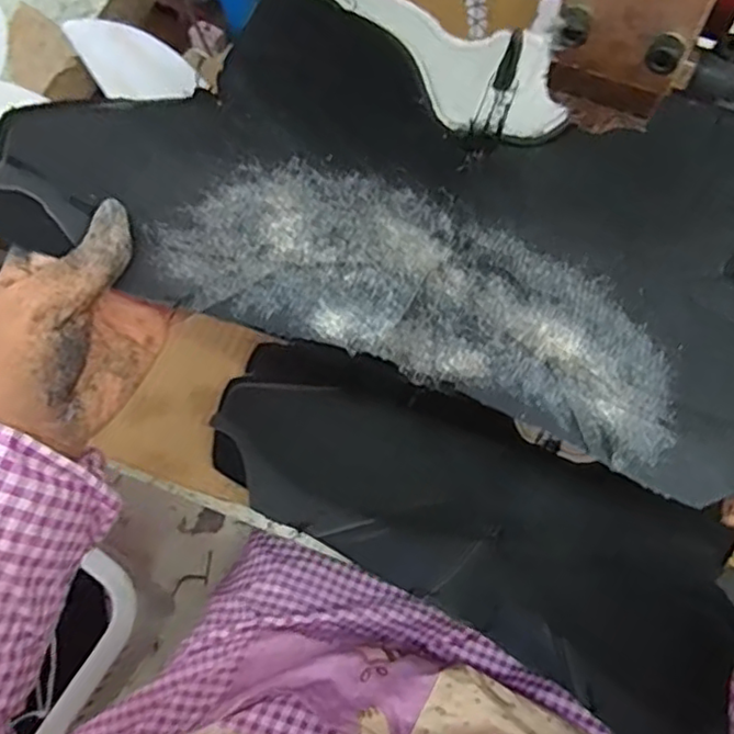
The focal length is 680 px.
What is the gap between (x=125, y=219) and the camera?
300 millimetres

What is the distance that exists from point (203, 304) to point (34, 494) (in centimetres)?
11.4

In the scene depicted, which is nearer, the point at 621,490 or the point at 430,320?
the point at 430,320

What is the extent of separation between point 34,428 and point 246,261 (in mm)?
121

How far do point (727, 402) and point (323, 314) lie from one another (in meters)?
0.174

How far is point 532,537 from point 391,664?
0.447ft

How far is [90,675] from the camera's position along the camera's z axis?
21.82 inches

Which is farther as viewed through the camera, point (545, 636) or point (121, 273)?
point (545, 636)

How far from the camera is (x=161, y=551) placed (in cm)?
115.1

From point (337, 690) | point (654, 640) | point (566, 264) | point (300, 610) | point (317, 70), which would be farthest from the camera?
point (300, 610)

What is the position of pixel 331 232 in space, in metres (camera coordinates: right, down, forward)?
(-0.014, -0.058, 0.297)

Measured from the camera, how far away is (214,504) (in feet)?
1.582

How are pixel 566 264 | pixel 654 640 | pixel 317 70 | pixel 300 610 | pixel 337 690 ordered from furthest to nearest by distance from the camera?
1. pixel 300 610
2. pixel 337 690
3. pixel 654 640
4. pixel 317 70
5. pixel 566 264

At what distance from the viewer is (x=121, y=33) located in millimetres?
567

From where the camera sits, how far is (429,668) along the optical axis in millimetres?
464

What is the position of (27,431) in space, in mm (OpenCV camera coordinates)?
(-148, 29, 316)

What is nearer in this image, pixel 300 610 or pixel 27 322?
pixel 27 322

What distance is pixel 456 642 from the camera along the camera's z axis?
1.837 feet

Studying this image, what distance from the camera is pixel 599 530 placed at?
41.2 cm

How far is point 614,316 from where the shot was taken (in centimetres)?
28.4

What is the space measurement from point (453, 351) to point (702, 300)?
110mm

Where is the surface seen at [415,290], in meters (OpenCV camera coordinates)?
(0.022, -0.033, 0.294)

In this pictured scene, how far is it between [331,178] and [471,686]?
340 mm
